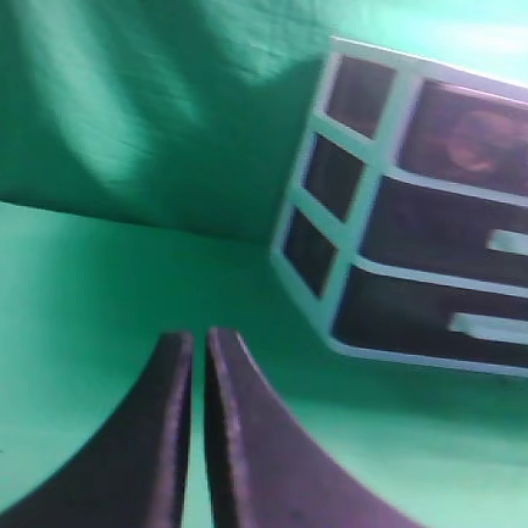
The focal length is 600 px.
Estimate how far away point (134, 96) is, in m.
0.730
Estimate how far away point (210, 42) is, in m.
0.713
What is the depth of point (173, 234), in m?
0.800
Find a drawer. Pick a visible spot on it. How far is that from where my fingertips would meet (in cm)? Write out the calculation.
Where the fingertips would meet: pixel (203, 375), depth ≈ 12.0 cm
Drawer: pixel (423, 228), depth ≈ 57.8 cm
Ahead = object depth − fingertip depth = 57.8 − 12.0 = 45.8 cm
Right of the fingertips ≈ 22.0 cm
Down from the fingertips ≈ -2.1 cm
Straight-line distance = √(ahead² + right² + down²) = √(45.8² + 22.0² + (-2.1)²) = 50.9 cm
